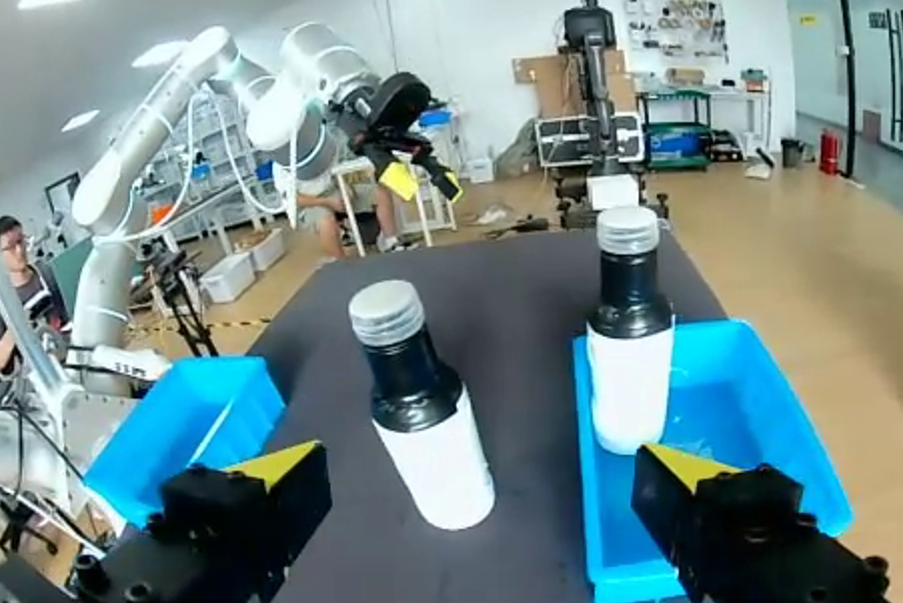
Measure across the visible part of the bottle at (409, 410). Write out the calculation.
Real size ≈ 6.0 cm
Edge pixels: (377, 427), (463, 384)
Apparent size = sqrt((463 - 377)^2 + (427 - 384)^2) = 96 px
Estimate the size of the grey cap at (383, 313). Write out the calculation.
Real size ≈ 3.8 cm
Edge pixels: (353, 324), (420, 302)
Apparent size = sqrt((420 - 353)^2 + (324 - 302)^2) = 71 px
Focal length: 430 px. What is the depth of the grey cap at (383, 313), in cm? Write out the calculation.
Distance = focal length * real size / apparent size = 430 * 3.8 / 71 = 23.0 cm
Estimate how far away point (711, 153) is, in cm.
357.7
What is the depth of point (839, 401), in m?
1.116
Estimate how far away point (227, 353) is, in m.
2.087
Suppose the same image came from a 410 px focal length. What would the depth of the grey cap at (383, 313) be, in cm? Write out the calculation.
Distance = focal length * real size / apparent size = 410 * 3.8 / 71 = 21.9 cm
